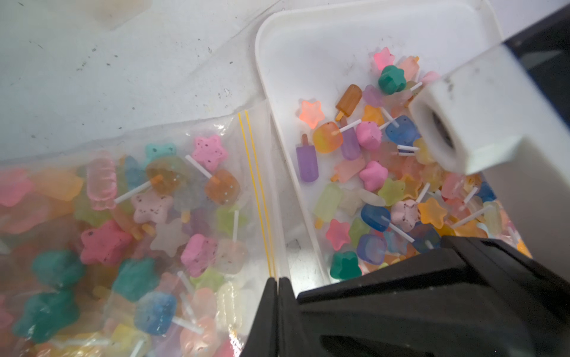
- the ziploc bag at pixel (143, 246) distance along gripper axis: 25mm
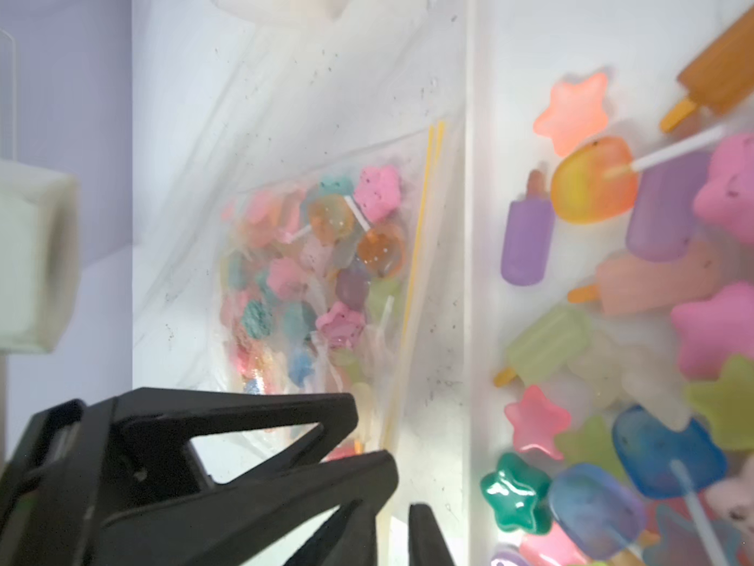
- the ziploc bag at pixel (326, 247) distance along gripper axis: 127mm
